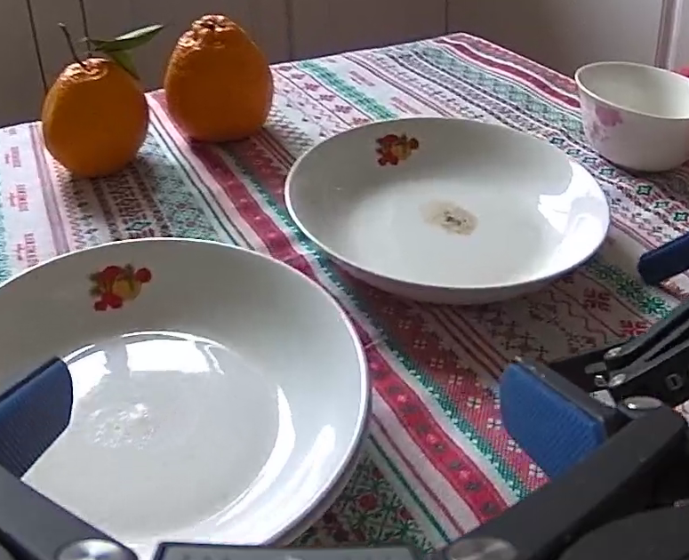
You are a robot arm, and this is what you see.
The spot at pixel <574, 19> closer than 70 cm to the lens?
(A) No (B) Yes
-> (A) No
Is the distance from the camera to the spot at pixel <111, 460> smaller than the distance from the camera to the spot at pixel <297, 56>?
(A) Yes (B) No
-> (A) Yes
Compared with the spot at pixel <301, 200>, is the spot at pixel <291, 23> farther from the camera?
(A) Yes (B) No
-> (A) Yes
what depth is the spot at pixel <514, 494> at
(A) 52.4 cm (B) 113.3 cm (C) 24.3 cm
-> (C) 24.3 cm
Distance of the spot at pixel <342, 444> from the lens?
(A) 22.6 cm (B) 11.8 cm
-> (A) 22.6 cm
Using depth, how far is the spot at pixel <111, 460> from the spot at pixel <574, 19>?
(A) 270.1 cm (B) 170.5 cm (C) 107.6 cm (D) 67.9 cm
-> (C) 107.6 cm
